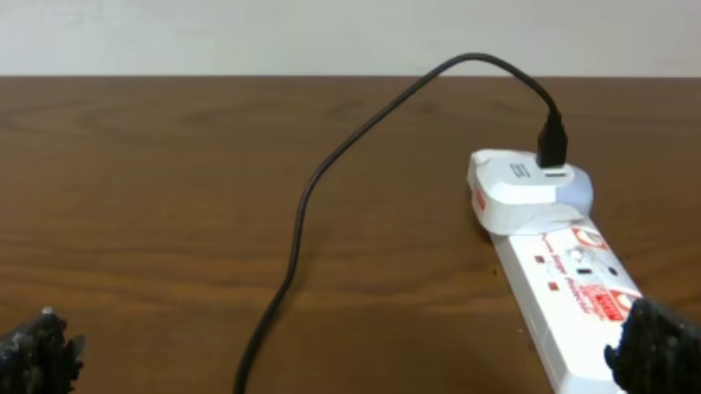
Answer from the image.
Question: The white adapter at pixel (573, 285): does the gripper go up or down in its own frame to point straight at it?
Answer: down

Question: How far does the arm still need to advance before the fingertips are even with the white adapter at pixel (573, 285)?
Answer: 17.4 cm

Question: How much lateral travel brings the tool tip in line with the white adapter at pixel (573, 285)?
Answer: right by 13.3 cm

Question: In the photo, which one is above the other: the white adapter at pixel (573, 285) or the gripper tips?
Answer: the white adapter at pixel (573, 285)

